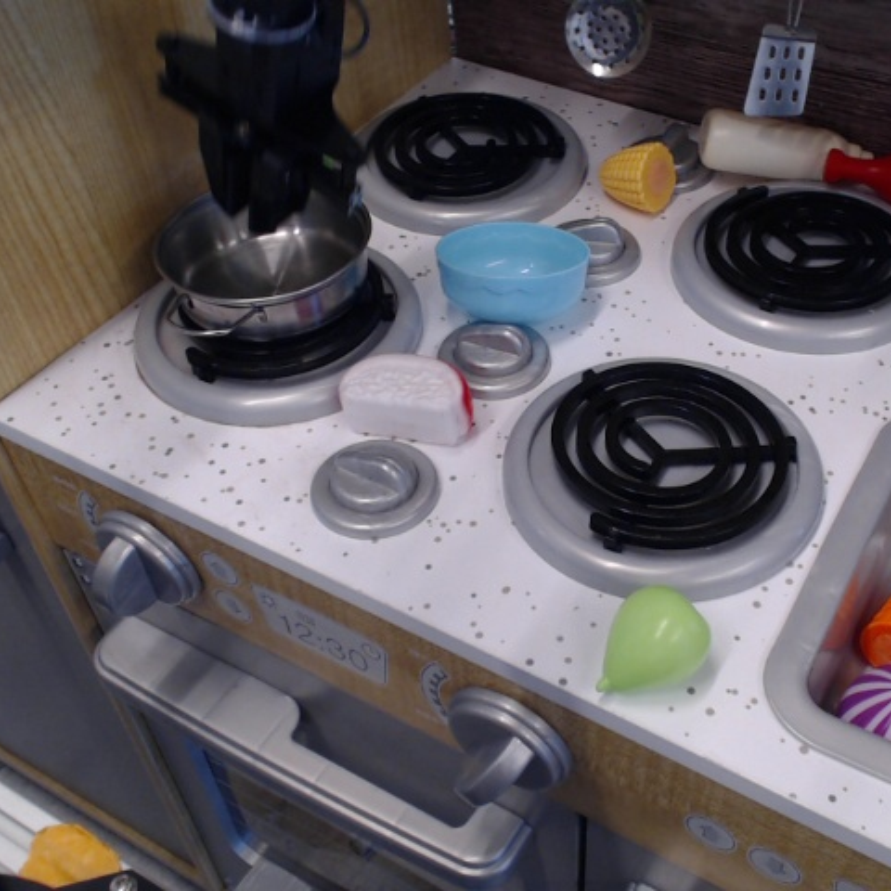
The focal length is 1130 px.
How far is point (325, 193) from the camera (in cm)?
47.9
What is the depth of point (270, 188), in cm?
48.0
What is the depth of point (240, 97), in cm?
45.5
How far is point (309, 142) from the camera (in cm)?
46.1
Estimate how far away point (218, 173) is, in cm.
49.3
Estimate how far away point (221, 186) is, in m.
0.50
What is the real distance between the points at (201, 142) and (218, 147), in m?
0.009
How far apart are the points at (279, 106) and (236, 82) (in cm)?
1.9
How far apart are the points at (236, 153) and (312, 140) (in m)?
0.05
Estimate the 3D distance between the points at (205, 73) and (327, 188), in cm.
6.7
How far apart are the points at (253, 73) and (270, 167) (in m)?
0.04
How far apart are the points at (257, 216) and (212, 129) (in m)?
0.04
